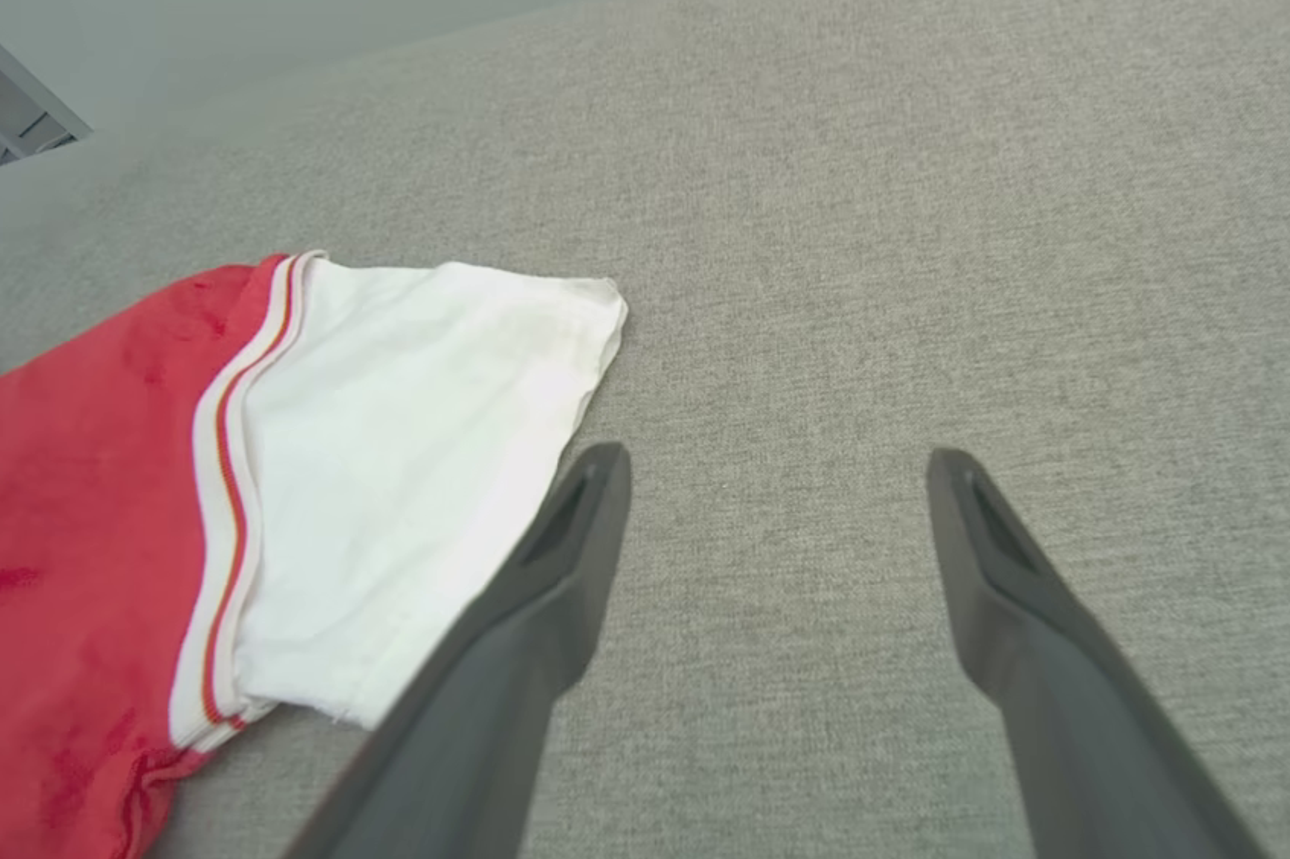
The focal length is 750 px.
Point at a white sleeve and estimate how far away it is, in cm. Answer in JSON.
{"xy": [418, 404], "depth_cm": 21.6}
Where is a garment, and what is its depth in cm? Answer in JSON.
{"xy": [38, 518], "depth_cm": 20.8}
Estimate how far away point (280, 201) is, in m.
0.305
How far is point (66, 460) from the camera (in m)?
0.214
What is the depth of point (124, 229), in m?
0.326
